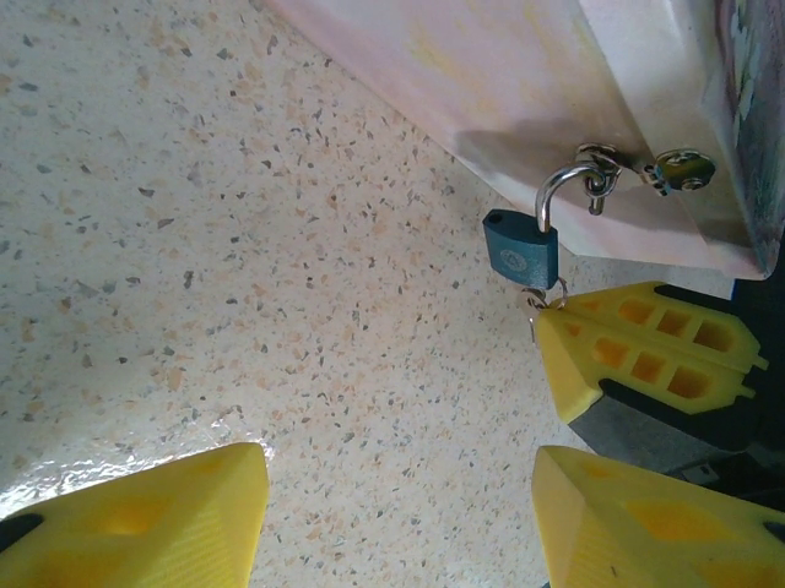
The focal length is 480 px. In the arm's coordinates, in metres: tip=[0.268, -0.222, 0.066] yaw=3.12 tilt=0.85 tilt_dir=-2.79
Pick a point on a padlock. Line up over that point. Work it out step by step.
Padlock: pixel (521, 251)
Where the gripper would land: (252, 390)
Error right in the picture: about 0.080 m
Error up in the picture: about 0.034 m
Picture right, in the arm's axes = (cos(yaw), sin(yaw)) = (cos(3.12), sin(3.12)) = (-1.000, 0.022)
Picture up, in the arm's axes = (-sin(yaw), cos(yaw)) = (-0.022, -1.000)
Move = error right * picture right + error up * picture up = 0.080 * (-1.000, 0.022) + 0.034 * (-0.022, -1.000) = (-0.081, -0.032) m
Target = tip + move = (0.268, -0.222) + (-0.081, -0.032) = (0.187, -0.254) m
Length of the move = sqrt((-0.081)^2 + (-0.032)^2) = 0.087 m
Lined up before moving (within 0.02 m)? 0.087 >= 0.02, so no
